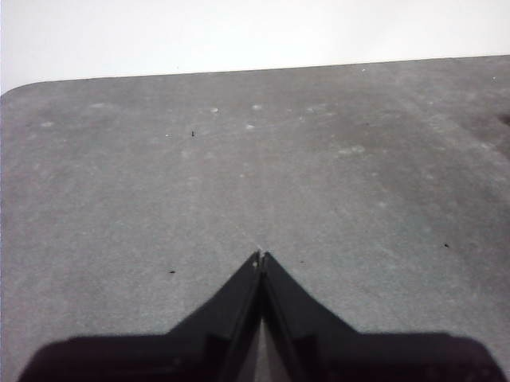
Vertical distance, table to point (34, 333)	0.0 centimeters.
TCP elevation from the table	10.8 centimeters.
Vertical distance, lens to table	20.6 centimeters.
